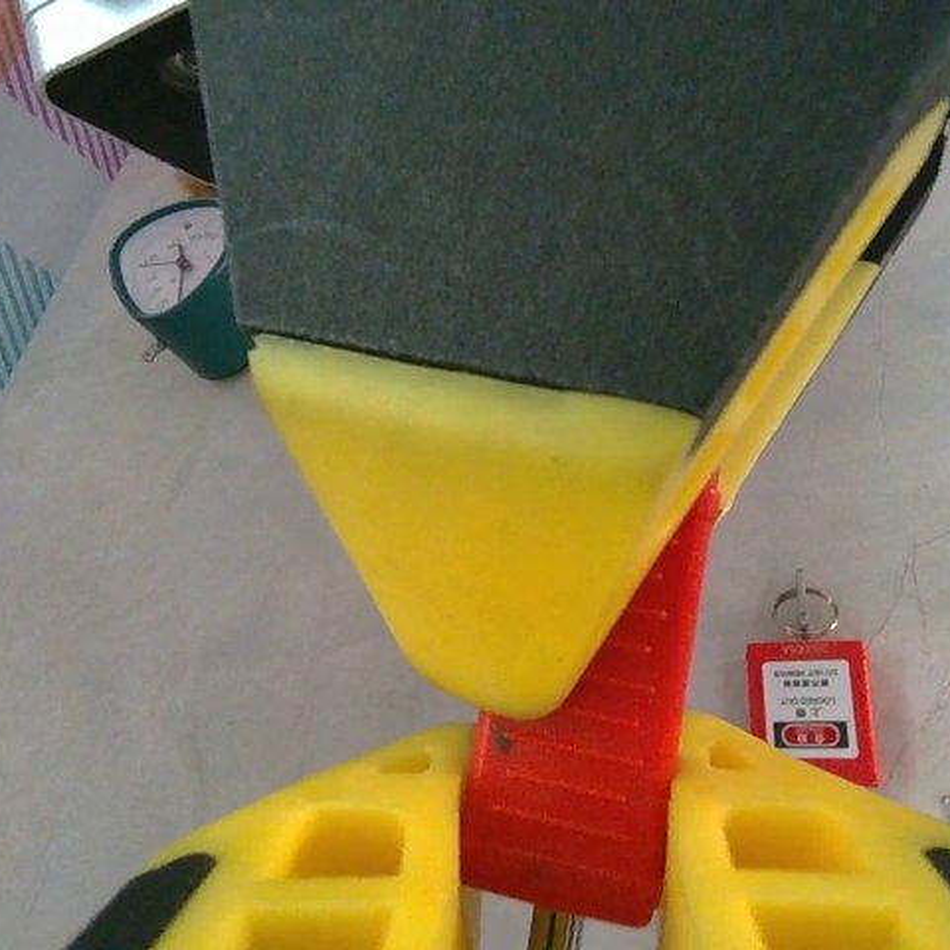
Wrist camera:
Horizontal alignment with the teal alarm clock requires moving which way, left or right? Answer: Easy: left.
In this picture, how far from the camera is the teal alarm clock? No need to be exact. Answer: Looks like 40 centimeters.
